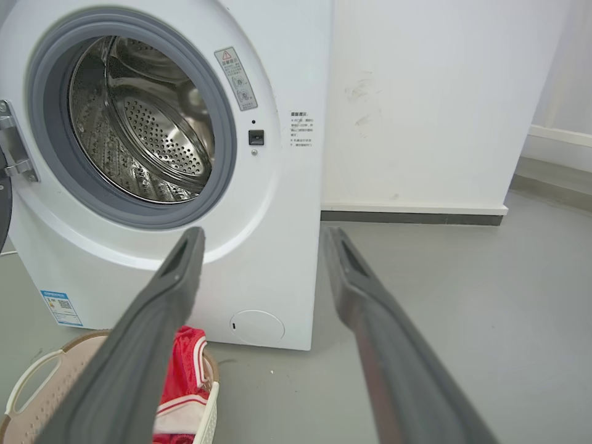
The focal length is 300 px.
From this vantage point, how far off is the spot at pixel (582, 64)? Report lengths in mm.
1196 mm, roughly.
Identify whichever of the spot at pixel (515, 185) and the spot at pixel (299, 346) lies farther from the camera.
The spot at pixel (515, 185).
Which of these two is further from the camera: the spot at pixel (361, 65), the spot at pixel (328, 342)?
My answer is the spot at pixel (361, 65).
